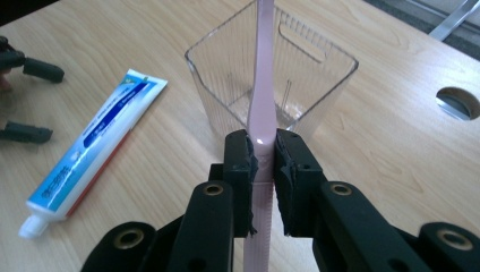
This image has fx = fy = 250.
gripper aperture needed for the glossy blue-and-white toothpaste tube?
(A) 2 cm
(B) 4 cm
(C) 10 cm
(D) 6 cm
B
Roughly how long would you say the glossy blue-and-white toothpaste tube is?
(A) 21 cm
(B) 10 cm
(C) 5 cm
A
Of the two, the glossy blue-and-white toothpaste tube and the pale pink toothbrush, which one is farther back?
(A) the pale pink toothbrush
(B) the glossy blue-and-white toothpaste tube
B
